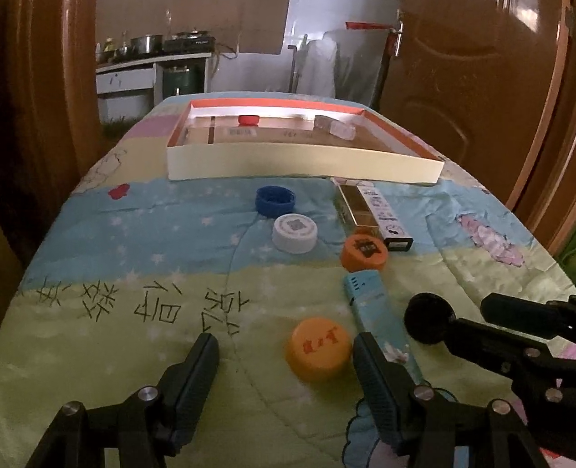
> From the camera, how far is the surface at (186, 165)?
~23.0 cm.
